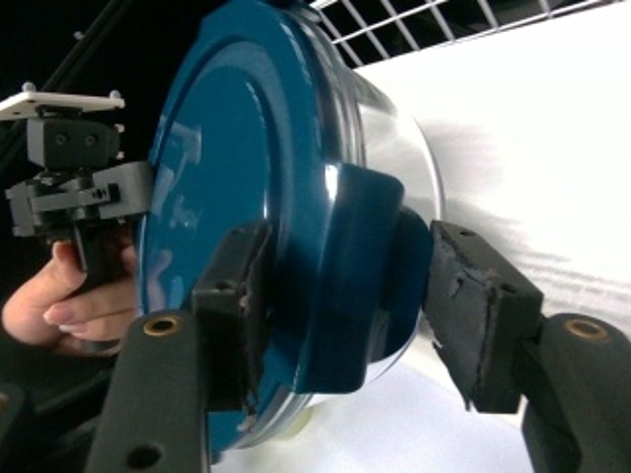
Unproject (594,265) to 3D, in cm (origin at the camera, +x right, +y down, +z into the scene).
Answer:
(19.6, 2.0, 30.4)

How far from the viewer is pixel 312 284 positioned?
88 millimetres

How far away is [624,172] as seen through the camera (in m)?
0.333

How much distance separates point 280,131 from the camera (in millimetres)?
100

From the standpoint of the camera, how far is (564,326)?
6.9cm

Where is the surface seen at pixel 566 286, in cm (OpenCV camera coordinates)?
(17.9, 3.6, 30.9)

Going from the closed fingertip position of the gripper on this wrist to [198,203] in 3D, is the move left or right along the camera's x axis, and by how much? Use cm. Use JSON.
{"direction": "left", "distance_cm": 5.1}

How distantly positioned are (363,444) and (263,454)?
124 mm

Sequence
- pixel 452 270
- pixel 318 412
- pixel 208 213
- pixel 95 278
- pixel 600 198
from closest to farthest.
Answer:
pixel 452 270
pixel 208 213
pixel 95 278
pixel 600 198
pixel 318 412

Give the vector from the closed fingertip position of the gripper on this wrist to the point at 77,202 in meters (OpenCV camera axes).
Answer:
(-0.126, -0.024, 0.101)

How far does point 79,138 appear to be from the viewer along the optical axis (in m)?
0.273

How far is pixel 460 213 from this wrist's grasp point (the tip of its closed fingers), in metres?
0.329

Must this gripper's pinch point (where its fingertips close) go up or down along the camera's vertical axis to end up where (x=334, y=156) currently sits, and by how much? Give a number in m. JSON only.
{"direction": "up", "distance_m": 0.023}

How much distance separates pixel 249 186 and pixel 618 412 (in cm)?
9.1

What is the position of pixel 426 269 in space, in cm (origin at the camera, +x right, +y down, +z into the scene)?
(2.5, 0.7, 9.9)

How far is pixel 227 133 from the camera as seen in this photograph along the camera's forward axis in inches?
5.27

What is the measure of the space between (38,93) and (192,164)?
0.519 feet

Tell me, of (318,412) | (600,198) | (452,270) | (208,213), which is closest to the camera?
(452,270)

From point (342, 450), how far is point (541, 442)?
0.350 m

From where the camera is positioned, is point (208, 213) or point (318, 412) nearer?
point (208, 213)

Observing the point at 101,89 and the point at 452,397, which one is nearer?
the point at 452,397

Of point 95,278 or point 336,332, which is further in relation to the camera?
point 95,278

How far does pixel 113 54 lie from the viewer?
1.000 m

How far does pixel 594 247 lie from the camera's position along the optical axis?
0.311 meters

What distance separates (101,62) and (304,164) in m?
1.100

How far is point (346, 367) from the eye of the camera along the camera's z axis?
9.2 centimetres
